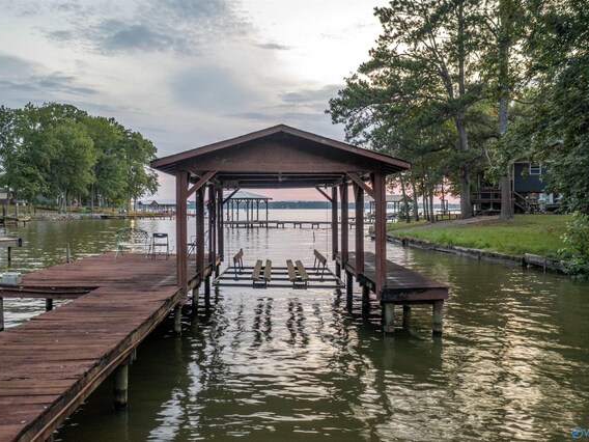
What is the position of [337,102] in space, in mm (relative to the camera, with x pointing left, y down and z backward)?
(-3627, -10037, -40890)

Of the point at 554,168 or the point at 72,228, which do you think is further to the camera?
the point at 72,228

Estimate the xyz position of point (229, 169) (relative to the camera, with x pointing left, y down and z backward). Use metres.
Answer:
(1.52, -1.20, -11.25)

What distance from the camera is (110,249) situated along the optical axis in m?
31.1

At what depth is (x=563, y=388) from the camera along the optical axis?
7893 mm

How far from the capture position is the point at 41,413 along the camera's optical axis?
14.1ft

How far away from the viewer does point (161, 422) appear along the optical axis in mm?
6533

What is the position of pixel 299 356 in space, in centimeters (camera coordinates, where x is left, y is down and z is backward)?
(-9, 269, -961)

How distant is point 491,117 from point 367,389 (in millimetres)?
37878

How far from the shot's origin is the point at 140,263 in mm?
15423

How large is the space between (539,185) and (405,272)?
40.0m

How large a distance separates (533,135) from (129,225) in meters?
56.9

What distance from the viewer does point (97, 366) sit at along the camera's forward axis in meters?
5.70

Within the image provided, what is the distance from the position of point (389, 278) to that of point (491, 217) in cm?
3200

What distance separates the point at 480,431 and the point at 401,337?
4706mm

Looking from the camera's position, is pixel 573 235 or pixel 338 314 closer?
pixel 338 314

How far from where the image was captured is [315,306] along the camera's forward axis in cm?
1462

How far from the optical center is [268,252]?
31.7 metres

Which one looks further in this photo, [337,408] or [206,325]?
[206,325]

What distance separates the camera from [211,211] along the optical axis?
52.9 ft

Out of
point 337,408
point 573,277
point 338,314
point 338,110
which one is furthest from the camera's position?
point 338,110

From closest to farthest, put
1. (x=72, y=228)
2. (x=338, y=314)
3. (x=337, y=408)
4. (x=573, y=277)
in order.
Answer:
(x=337, y=408) < (x=338, y=314) < (x=573, y=277) < (x=72, y=228)

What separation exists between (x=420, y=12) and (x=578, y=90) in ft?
76.9
